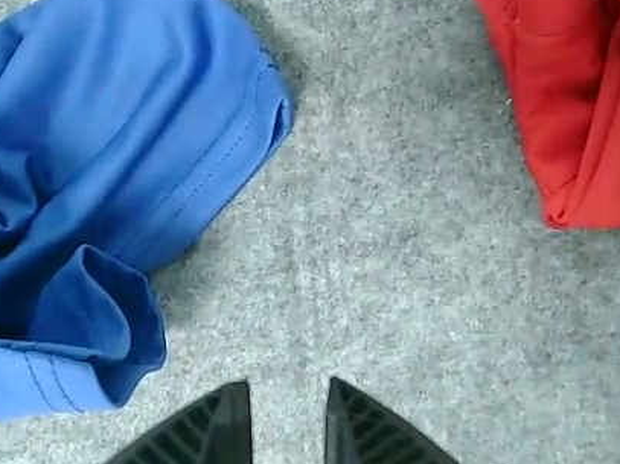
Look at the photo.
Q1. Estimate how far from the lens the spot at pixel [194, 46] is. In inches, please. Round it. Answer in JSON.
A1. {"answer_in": 9}

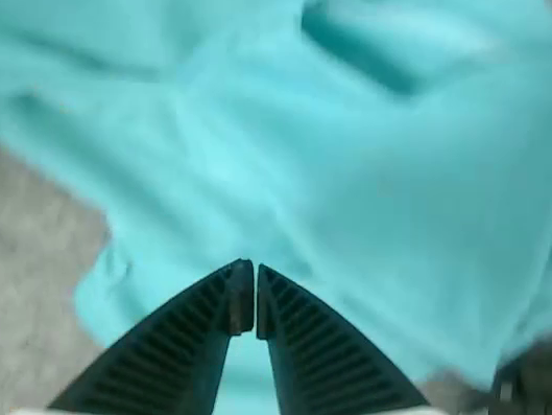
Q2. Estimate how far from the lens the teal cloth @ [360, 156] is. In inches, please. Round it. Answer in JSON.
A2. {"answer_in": 7}

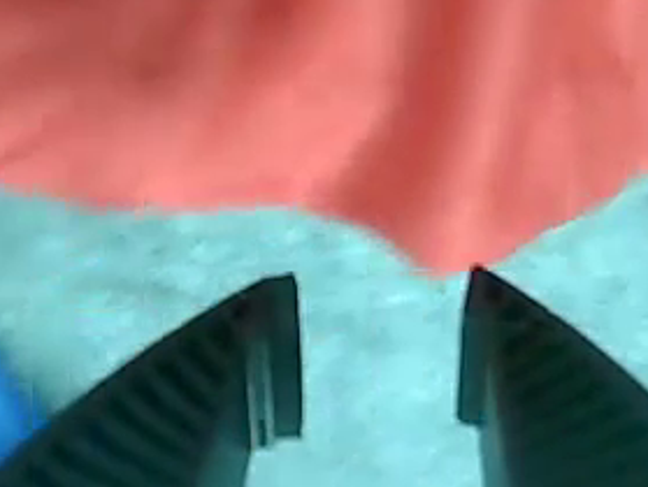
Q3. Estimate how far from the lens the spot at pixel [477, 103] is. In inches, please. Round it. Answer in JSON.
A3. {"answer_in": 7}

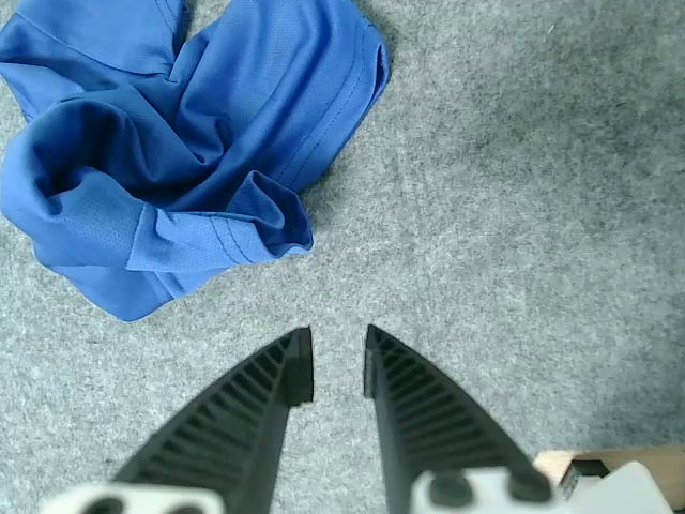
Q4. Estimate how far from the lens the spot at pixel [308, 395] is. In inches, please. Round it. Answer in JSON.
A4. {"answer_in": 5}

